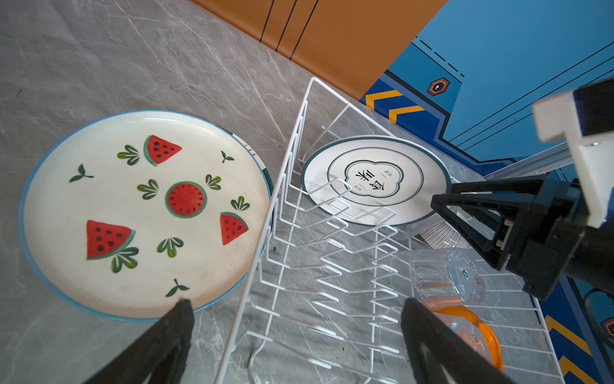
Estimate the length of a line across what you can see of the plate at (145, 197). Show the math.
Physical span ~ 19.5 cm
Opposite edges: (110, 317), (172, 112)
Span in the image = sqrt((172 - 110)**2 + (317 - 112)**2) = 214 px
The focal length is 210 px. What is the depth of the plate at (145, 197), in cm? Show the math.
Depth = focal length * physical span / span in the image = 210 * 19.5 / 214 = 19.1 cm
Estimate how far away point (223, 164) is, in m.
0.269
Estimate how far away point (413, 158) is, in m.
0.233
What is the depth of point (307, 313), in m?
0.278
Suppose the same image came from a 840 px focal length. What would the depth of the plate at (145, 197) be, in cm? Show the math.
Depth = focal length * physical span / span in the image = 840 * 19.5 / 214 = 76.5 cm
